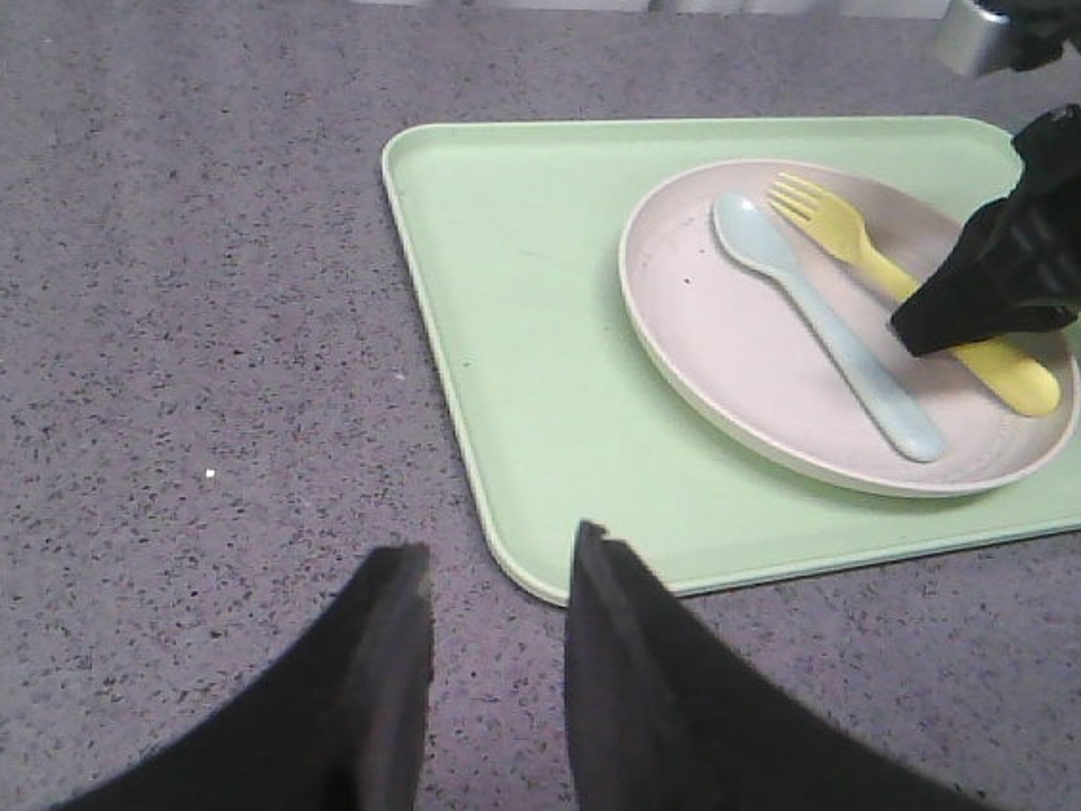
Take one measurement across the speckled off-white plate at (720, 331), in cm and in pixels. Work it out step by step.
Real size ≈ 19.6 cm
Edge pixels: (628, 221), (1066, 440)
Apparent size = √((1066 - 628)² + (440 - 221)²) = 490 px
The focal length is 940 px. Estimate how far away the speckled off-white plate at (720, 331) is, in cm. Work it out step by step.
Depth = focal length · real size / apparent size = 940 · 19.6 / 490 = 37.6 cm
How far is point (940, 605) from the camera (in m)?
0.344
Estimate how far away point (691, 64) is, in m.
0.580
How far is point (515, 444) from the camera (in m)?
0.359
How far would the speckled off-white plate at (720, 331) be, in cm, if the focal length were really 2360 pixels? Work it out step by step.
Depth = focal length · real size / apparent size = 2360 · 19.6 / 490 = 94.4 cm
